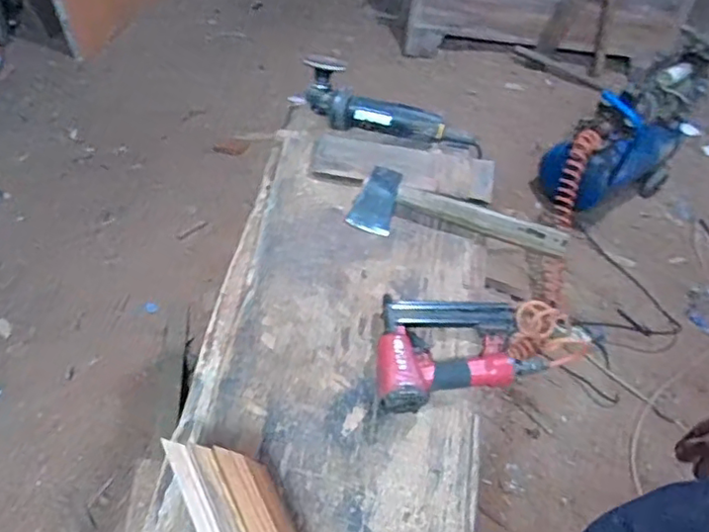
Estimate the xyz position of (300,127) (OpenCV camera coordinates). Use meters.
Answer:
(-0.104, -0.266, 1.158)

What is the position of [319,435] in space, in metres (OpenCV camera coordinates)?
(-0.048, 0.233, 0.831)

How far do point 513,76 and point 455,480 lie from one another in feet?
7.21

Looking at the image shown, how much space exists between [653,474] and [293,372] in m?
1.12

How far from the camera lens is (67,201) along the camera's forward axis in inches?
81.89

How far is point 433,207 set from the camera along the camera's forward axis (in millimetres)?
1028

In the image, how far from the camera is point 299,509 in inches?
30.40

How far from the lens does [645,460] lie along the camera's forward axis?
1563mm

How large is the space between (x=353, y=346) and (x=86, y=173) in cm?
162.9

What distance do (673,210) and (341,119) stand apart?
1.67m

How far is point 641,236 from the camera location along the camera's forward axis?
2135mm

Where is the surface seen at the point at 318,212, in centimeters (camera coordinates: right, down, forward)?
(-6.1, -9.2, 102.8)

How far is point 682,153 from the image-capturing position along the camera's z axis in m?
2.53

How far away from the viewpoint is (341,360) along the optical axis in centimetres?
89.1

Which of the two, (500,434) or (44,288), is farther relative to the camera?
(44,288)

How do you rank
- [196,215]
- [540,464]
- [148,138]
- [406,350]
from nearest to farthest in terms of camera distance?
[406,350] < [540,464] < [196,215] < [148,138]

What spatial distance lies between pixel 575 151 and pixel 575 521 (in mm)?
1063

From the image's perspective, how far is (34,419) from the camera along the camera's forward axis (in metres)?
1.64

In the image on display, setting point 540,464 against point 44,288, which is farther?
point 44,288

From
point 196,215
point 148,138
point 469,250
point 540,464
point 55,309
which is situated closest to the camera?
point 469,250

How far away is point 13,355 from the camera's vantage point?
1715 mm

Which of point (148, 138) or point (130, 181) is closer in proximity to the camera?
point (130, 181)

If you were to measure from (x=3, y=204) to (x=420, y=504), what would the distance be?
188.9 cm
